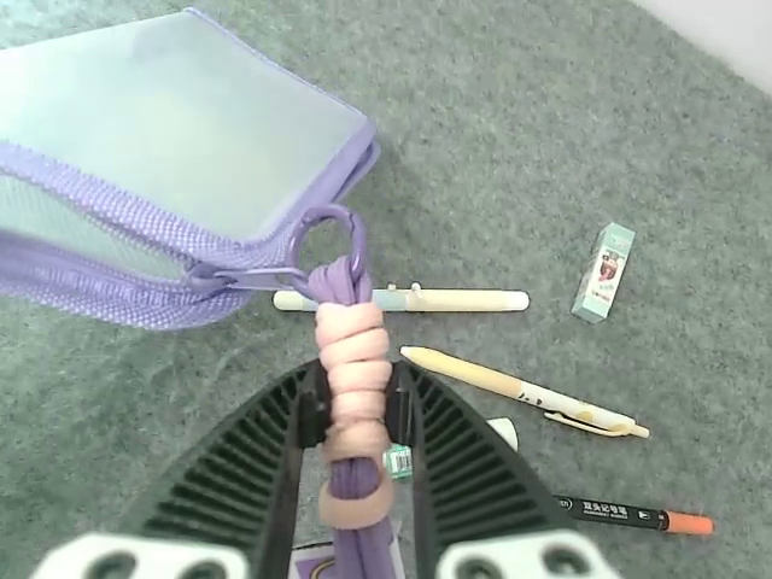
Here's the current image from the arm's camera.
What is the distance between the marker at [668, 521] and the small mint eraser at [594, 300], measured point to point? Reply in plain English.
Answer:
The direct distance between the marker at [668, 521] and the small mint eraser at [594, 300] works out to 4.7 inches.
I'm curious how long the small mint eraser at [594, 300] is. Reply in plain English.
Answer:
The estimate for the length of the small mint eraser at [594, 300] is 2.5 inches.
Quick check: width of the small mint eraser at [594, 300]? Reply in plain English.
Answer:
From the image, the width of the small mint eraser at [594, 300] is estimated at 0.8 inches.
